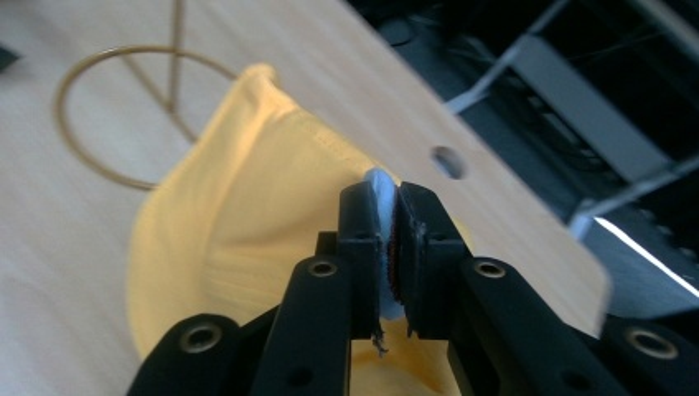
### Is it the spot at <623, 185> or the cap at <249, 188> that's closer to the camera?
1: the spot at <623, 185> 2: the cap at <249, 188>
2

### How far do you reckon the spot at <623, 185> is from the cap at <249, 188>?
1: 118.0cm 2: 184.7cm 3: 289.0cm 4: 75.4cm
2

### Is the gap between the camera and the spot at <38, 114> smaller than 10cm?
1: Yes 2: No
2

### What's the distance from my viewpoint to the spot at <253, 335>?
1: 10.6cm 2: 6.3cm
2

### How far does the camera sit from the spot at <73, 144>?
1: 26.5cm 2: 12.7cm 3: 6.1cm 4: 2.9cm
1

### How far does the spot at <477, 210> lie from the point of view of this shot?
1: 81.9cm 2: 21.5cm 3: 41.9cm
3

